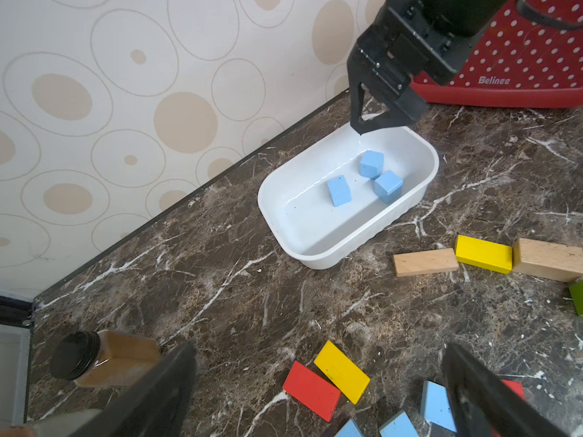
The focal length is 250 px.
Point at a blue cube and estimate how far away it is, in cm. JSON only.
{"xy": [387, 184], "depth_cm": 36.6}
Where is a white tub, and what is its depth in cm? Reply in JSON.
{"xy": [318, 230], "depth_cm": 38.6}
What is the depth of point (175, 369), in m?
0.080
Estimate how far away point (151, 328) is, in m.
0.365
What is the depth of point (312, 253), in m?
0.367
